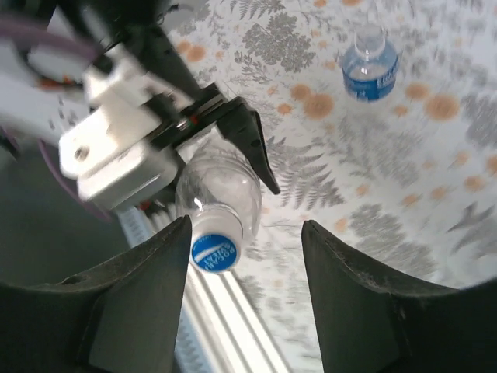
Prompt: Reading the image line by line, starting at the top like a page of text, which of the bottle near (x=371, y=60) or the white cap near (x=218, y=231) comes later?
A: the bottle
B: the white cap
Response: B: the white cap

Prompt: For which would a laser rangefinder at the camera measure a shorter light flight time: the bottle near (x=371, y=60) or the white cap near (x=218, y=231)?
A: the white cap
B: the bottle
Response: A: the white cap

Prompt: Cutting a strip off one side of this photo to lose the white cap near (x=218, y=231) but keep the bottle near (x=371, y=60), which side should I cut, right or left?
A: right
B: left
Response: B: left

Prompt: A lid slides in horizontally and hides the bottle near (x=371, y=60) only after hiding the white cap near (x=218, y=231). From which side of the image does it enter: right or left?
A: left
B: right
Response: A: left

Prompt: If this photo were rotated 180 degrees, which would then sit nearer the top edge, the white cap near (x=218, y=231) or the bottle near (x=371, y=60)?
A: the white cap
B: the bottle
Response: A: the white cap

